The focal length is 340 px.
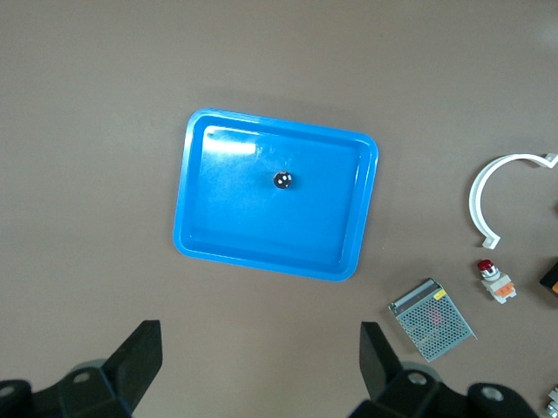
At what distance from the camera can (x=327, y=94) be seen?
1.964 feet

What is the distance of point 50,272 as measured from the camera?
25.39 inches

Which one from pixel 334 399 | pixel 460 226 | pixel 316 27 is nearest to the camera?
pixel 316 27

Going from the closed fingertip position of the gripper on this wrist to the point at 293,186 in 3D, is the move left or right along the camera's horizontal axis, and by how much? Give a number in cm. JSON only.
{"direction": "right", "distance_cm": 3.1}

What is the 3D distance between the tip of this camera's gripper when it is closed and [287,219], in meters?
0.46

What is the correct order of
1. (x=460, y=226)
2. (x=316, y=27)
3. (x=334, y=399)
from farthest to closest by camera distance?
1. (x=334, y=399)
2. (x=460, y=226)
3. (x=316, y=27)

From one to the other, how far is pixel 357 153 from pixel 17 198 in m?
0.64

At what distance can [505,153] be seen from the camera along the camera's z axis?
60.6 cm

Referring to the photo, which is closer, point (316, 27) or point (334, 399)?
point (316, 27)

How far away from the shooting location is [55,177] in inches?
24.53

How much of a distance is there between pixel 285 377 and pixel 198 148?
1.547 feet

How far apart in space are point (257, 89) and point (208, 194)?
20.9 centimetres

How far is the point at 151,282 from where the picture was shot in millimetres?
645

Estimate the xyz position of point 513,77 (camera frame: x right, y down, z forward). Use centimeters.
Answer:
(40.9, -23.8, 59.0)

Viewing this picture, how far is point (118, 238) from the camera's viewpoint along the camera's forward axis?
2.084 ft

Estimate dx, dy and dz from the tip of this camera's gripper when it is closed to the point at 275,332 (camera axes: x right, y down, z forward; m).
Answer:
(-0.001, 0.169, 0.489)

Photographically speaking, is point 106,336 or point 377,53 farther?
point 106,336

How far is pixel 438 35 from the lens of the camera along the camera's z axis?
0.58 metres

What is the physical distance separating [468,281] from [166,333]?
58.9 centimetres

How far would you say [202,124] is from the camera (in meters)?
0.59

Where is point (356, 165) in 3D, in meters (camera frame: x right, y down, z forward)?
(0.134, -0.085, 0.611)

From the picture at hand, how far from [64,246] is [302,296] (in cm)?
46.2

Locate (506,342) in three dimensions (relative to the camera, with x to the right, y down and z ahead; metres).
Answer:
(0.435, 0.252, 0.649)

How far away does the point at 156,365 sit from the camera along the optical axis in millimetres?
147

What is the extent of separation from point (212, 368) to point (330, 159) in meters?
0.47

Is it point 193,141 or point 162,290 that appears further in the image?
point 162,290

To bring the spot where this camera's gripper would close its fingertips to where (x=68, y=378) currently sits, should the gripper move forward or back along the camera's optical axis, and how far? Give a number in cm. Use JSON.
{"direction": "back", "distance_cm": 6.0}
